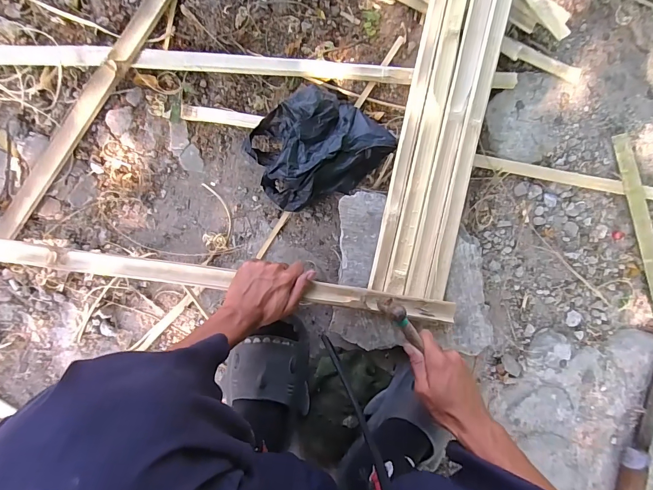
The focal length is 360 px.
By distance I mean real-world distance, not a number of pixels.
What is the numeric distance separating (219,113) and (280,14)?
193mm

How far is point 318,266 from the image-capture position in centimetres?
63.0

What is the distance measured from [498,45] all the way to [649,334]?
567mm

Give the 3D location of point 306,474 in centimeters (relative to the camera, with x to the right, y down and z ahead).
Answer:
(-2.7, 30.6, 48.1)

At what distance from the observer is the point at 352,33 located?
629 mm

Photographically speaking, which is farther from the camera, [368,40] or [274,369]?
[368,40]

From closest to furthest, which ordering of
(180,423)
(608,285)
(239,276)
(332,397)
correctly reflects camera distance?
1. (180,423)
2. (239,276)
3. (332,397)
4. (608,285)

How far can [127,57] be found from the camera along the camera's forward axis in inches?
21.80

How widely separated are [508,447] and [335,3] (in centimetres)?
71.7

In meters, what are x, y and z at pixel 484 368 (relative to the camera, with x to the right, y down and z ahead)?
(0.287, 0.223, 0.655)

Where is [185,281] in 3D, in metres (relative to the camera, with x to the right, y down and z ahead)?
(-0.220, 0.056, 0.562)

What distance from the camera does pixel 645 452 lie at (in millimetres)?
615

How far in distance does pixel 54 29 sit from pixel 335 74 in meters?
0.461

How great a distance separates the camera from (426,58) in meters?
0.567

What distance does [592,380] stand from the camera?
0.642 m

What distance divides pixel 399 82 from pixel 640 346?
0.633m

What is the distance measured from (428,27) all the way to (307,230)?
0.376 meters

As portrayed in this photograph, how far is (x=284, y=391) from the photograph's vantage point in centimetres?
56.8

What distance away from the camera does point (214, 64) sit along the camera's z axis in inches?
23.12

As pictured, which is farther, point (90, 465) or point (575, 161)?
point (575, 161)

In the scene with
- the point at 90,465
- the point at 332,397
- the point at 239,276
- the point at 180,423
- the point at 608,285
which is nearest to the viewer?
the point at 90,465

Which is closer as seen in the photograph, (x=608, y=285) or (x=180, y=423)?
(x=180, y=423)

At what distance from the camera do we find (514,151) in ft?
2.085
